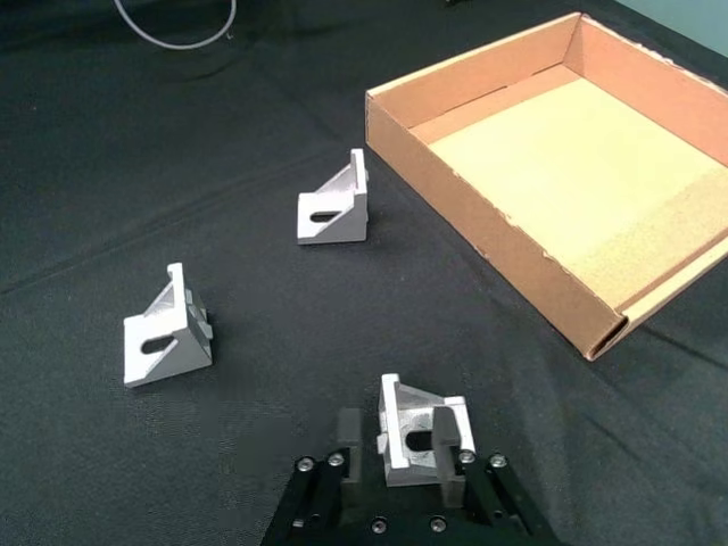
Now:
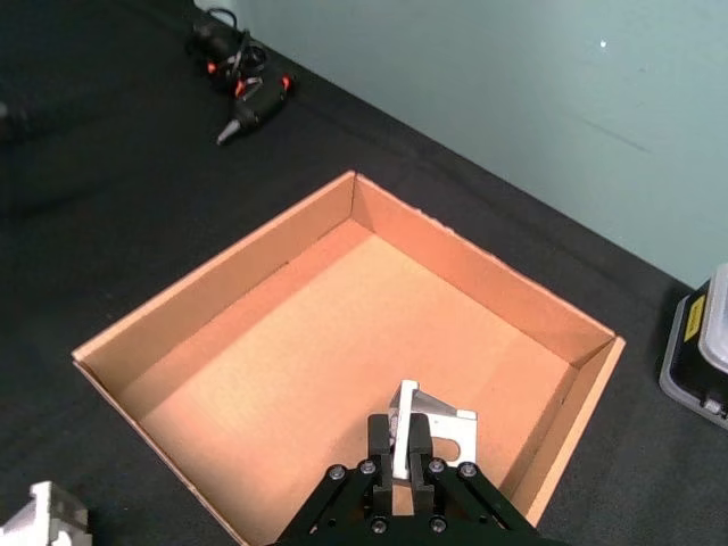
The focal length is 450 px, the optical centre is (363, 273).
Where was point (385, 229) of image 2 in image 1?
[595, 71]
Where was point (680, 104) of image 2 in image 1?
out of view
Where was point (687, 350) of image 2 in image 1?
out of view
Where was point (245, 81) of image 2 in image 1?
out of view
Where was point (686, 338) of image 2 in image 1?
out of view
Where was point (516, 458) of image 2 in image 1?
[707, 243]
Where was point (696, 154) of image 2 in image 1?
out of view
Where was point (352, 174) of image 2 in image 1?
[577, 14]
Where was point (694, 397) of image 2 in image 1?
out of view
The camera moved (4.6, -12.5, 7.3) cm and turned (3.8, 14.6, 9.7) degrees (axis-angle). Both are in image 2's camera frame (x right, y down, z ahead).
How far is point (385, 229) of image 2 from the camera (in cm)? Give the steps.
In image 1: (595, 71)
Lens distortion: small
With the camera's turn undone = (595, 71) rotated by (-3.8, -14.6, -9.7) degrees = (431, 97)
Shift in y = 97 − 229 = -132 px
Pixels from centre = 97 − 273 = -176 px
Depth = (focal length × move down − pixels from centre × move ahead) / shift = (450 × (-12.5) − (-176) × 7.3) / (-132) = (-5625 − (-1284.8)) / (-132) = -4340.2 / (-132) = 32.9 cm
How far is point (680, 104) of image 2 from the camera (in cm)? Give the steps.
In image 1: out of view, so can't triangulate
Depth ≈ 50.1 cm
